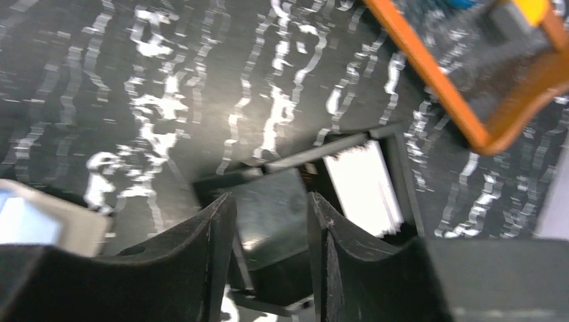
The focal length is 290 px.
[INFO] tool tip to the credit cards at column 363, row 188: 14 centimeters.
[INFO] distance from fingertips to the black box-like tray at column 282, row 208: 15 centimeters.
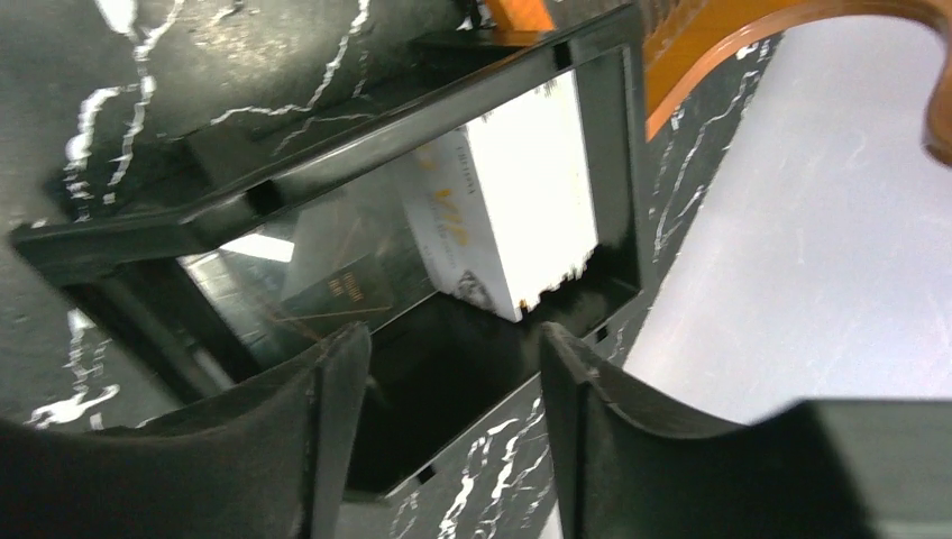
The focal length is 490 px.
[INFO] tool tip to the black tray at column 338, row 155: 6 centimeters.
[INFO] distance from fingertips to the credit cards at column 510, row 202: 5 centimeters.
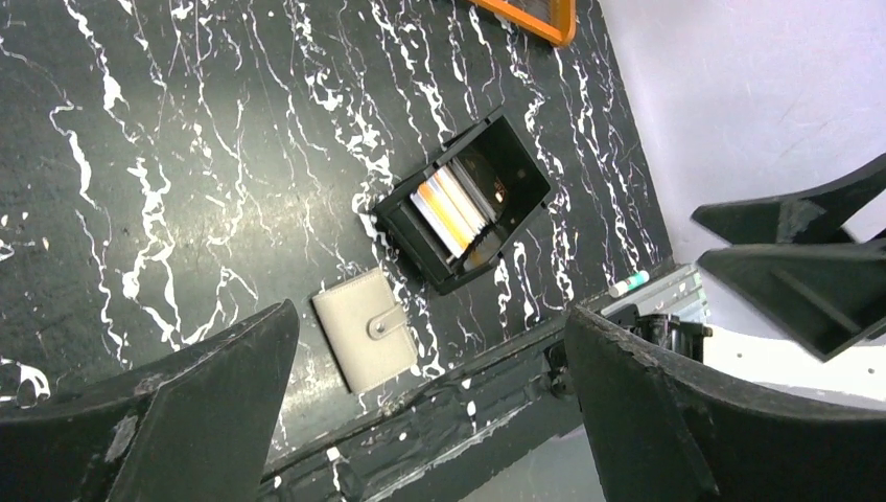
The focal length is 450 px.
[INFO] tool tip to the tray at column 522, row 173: 41 centimeters.
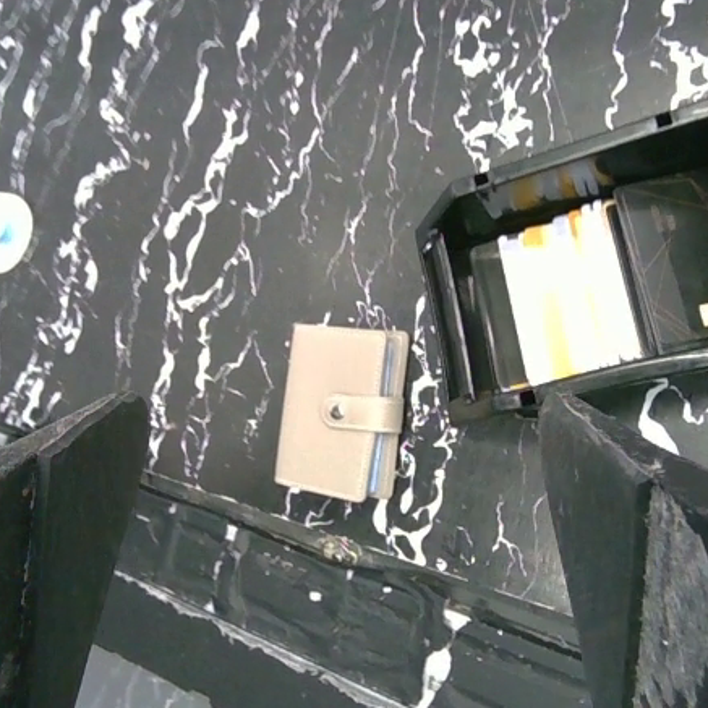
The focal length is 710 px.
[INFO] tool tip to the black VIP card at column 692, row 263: 27 centimeters.
